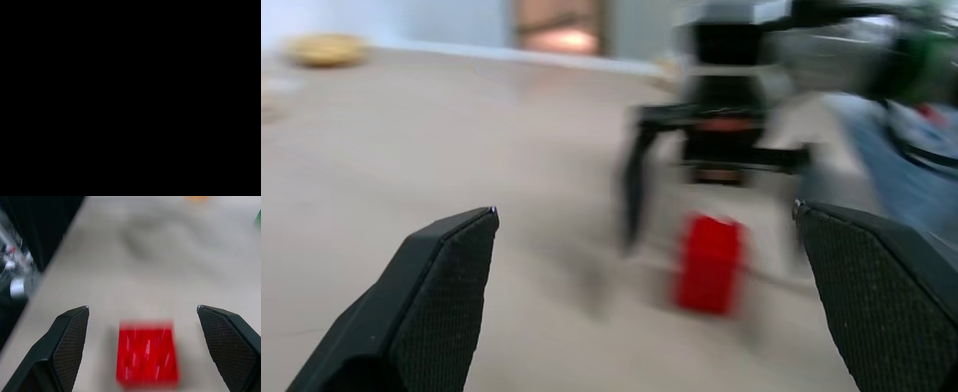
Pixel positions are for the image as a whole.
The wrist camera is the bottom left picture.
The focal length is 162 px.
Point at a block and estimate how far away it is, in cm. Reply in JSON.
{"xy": [147, 353], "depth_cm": 9.3}
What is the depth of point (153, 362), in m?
0.089
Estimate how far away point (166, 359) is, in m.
0.088
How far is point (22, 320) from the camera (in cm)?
14.1
